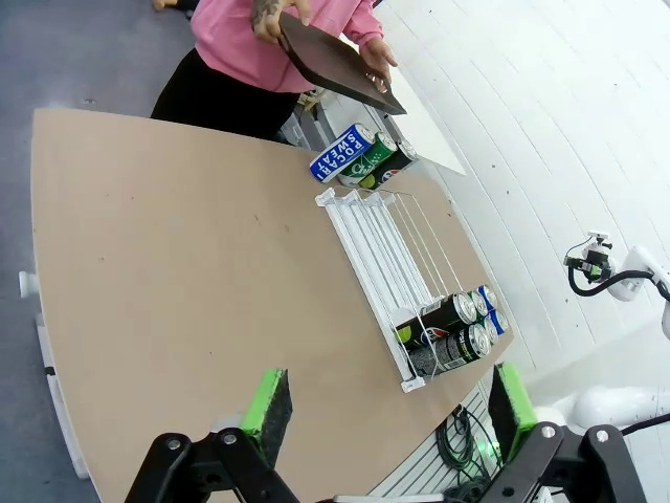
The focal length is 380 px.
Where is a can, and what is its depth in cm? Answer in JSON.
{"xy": [357, 138], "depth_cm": 65.4}
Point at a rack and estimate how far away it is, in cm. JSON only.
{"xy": [382, 225], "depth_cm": 80.6}
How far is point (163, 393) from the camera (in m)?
0.34
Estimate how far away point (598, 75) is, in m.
1.53
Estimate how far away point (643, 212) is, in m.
1.49
